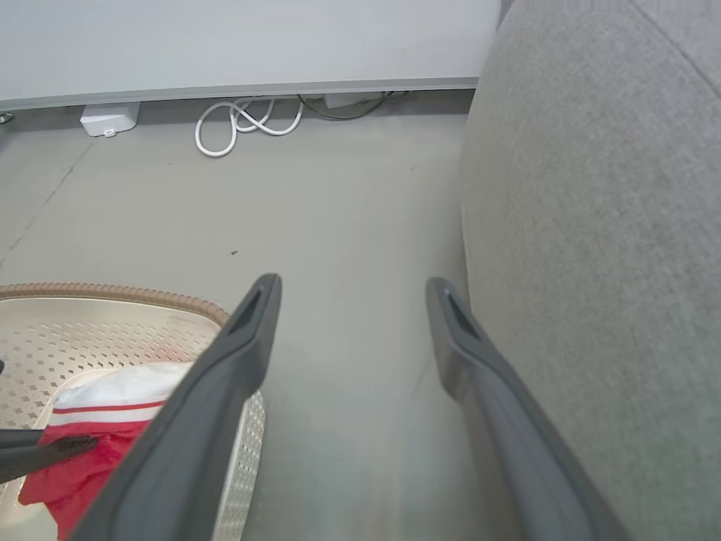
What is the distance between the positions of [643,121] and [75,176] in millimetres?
774

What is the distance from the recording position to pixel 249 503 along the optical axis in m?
0.326

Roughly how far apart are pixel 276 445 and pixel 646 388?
342 millimetres

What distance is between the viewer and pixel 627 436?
0.376 ft

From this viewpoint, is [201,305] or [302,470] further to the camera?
[302,470]

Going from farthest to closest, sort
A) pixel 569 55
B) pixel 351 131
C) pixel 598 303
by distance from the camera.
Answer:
1. pixel 351 131
2. pixel 569 55
3. pixel 598 303

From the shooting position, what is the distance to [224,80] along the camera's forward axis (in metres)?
0.600

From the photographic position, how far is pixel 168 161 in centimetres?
62.4

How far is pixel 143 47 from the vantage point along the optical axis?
55.5 cm

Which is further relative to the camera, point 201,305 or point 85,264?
point 85,264

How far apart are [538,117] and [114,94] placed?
712 mm

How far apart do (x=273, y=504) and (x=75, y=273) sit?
41.6 centimetres

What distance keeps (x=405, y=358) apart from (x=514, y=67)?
0.298m

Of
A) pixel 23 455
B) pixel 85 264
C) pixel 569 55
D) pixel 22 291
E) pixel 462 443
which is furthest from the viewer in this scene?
pixel 85 264

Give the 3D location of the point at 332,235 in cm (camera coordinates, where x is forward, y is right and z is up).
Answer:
(51.9, -4.1, 5.0)

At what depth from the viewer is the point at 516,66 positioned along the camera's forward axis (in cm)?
24.4

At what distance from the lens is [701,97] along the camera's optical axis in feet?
0.402

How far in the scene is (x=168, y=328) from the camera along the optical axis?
0.321 meters

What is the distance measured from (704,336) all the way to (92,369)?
488 millimetres

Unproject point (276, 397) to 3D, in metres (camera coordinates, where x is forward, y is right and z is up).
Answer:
(0.396, -0.091, -0.138)

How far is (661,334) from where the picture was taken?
0.364ft

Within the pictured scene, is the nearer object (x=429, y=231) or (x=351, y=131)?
(x=429, y=231)

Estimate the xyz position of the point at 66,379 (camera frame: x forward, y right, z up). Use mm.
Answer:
(381, -317, -118)
